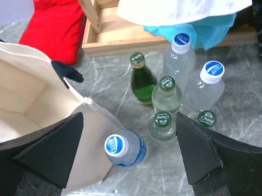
Operator: What depth would a depth sensor at the camera report for the surface at (58,13)? Roughly is fine.
Robot: Somewhere near 588 millimetres.
Operator: What depth would a depth sensor at the camera report for the beverage at (123,148)? Roughly is fine.
Robot: Somewhere near 219 millimetres.
Operator: What depth would a depth sensor at the camera report for the surface at (187,134)? Roughly is fine.
Robot: Somewhere near 116 millimetres.
Operator: What depth would a depth sensor at the camera report for the surface at (160,138)? Roughly is fine.
Robot: Somewhere near 301 millimetres.
Operator: What depth would a depth sensor at the camera report for the surface at (162,107)? Roughly is fine.
Robot: Somewhere near 329 millimetres.
Operator: What depth would a depth sensor at the camera report for the surface at (36,126)? Roughly is fine.
Robot: Somewhere near 483 millimetres.
Operator: ok so the surface at (223,187) and the surface at (13,115), which one is further away from the camera in this shot
Robot: The surface at (13,115) is further away.
Operator: In the actual world, the surface at (223,187) is how far from the beverage at (123,148)? Roughly is fine.
Robot: It comes to 161 millimetres.
